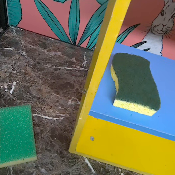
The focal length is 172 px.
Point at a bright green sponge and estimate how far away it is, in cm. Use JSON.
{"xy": [16, 135], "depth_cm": 34.1}
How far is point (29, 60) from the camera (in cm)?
51.7
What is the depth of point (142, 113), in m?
0.27
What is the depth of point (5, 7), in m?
0.61
